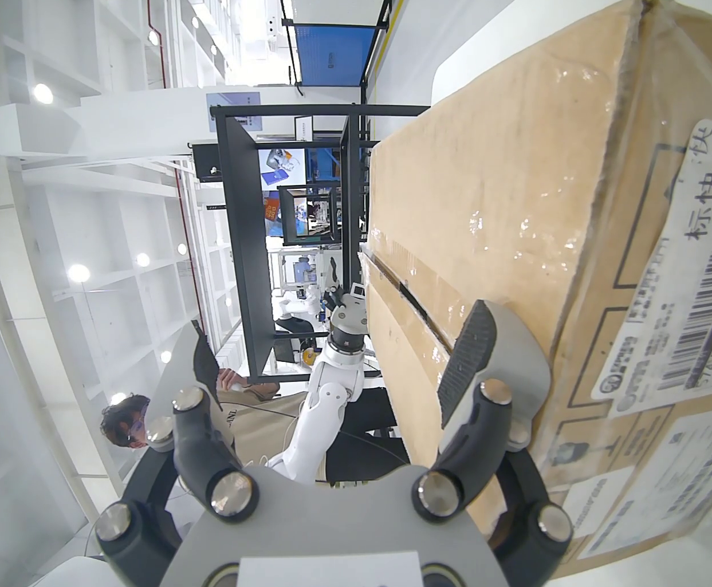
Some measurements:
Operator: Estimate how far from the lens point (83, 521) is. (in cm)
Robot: Approximately 275.0 cm.
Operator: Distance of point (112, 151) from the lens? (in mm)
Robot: The depth is 3153 mm.
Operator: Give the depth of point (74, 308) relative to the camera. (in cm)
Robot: It's roughly 302.9 cm from the lens.
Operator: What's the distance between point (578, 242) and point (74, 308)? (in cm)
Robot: Looks like 446.2 cm.
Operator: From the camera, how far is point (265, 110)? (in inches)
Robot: It's about 25.9 in away.
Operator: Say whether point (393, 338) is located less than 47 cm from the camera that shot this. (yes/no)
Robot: Yes
